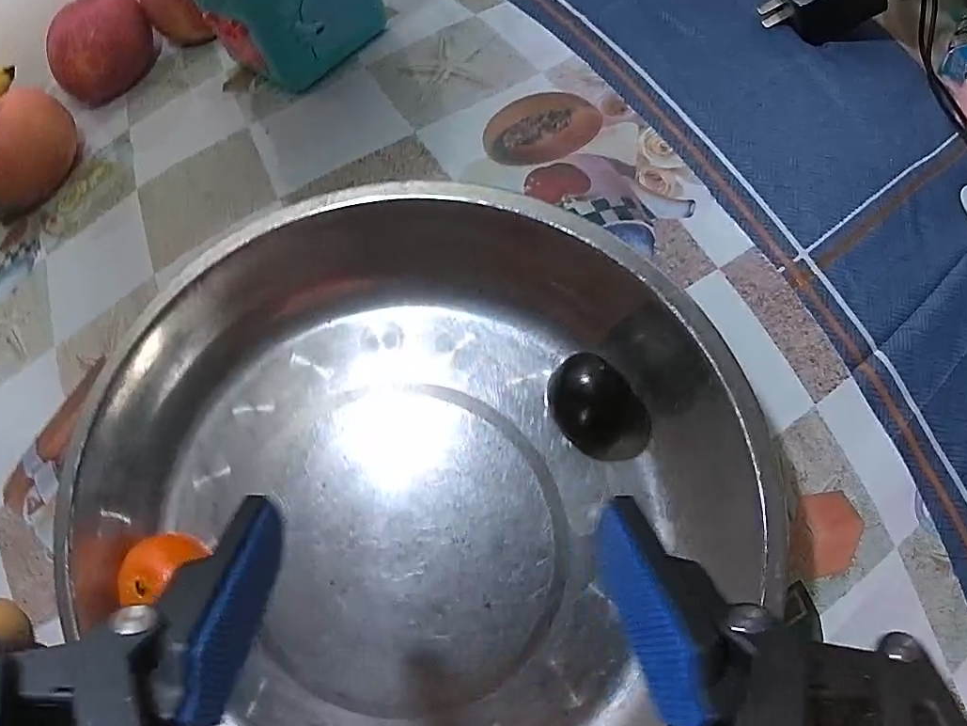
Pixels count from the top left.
Would shifting the small dark round fruit at (x=602, y=417) a little to the left in the picture bring it closer to the orange at (x=153, y=561) there? Answer: Yes.
Would a line sliding down from the top of the photo reach the small dark round fruit at (x=602, y=417) before the orange at (x=153, y=561)? Answer: Yes.
To set a block down between the orange at (x=153, y=561) and the small dark round fruit at (x=602, y=417) in the image, which side of the small dark round fruit at (x=602, y=417) should it go on, right or left? Answer: Left.
